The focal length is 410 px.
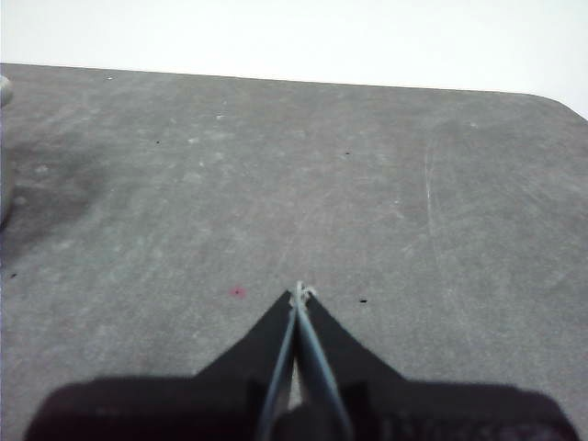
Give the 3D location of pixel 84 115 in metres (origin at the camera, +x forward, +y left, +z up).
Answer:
(0.549, 0.286, 0.137)

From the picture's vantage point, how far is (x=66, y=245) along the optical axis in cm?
32.9

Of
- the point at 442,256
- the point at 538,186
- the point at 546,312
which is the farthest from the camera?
the point at 538,186

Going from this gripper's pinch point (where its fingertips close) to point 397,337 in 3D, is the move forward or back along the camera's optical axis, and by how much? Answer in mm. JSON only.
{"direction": "forward", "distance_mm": 136}

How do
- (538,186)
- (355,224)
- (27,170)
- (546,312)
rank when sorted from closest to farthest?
(546,312) < (355,224) < (27,170) < (538,186)

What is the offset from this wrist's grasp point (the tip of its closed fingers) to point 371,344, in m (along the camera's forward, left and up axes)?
(0.130, -0.045, -0.054)

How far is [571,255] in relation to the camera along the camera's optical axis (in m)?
0.35

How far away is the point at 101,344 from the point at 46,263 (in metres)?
0.10

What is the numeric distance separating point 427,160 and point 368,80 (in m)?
0.29

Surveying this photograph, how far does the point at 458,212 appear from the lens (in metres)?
0.40

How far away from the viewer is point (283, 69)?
0.72 metres

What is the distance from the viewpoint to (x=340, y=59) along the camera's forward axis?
0.71 m

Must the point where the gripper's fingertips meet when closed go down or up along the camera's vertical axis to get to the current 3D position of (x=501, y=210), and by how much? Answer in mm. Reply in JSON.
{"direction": "up", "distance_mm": 34}

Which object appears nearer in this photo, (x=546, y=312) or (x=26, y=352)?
(x=26, y=352)

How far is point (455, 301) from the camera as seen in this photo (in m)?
0.30

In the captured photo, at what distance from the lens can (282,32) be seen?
0.69m

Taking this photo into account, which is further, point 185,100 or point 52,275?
point 185,100

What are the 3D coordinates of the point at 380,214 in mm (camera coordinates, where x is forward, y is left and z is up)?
(390, -75, 5)

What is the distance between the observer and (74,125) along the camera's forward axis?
1.713 feet

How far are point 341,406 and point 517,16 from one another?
2.512 feet

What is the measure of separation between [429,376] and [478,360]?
36 mm

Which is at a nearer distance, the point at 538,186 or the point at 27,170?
the point at 27,170

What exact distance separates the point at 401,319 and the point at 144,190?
0.880ft

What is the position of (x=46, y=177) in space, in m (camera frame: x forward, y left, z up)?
(0.413, 0.253, 0.041)

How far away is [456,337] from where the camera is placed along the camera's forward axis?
27.2cm

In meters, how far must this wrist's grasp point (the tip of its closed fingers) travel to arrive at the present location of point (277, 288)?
0.17
